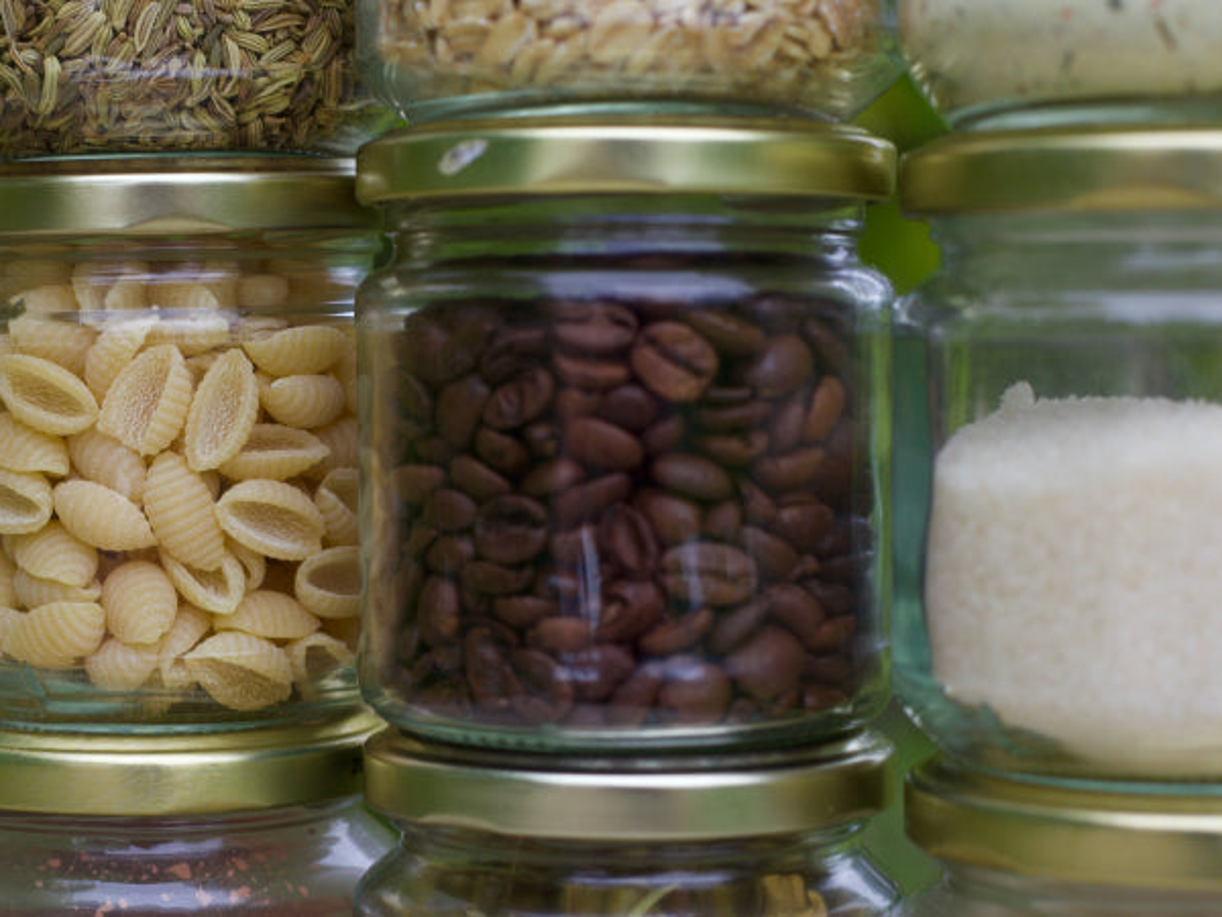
distance camera to the coffee bean filled jar @ (622, 430) - 16.3 in
distance camera to point (1149, 783) - 15.8 in
distance camera to the pasta shell @ (184, 514) - 17.9 in
distance camera to the gold lid with ribbed edge @ (624, 157) - 16.2 in
distance camera to point (302, 685) - 18.6 in
distance camera to point (412, 31) - 16.9 in
point (1007, 127) distance to camera - 16.0 in
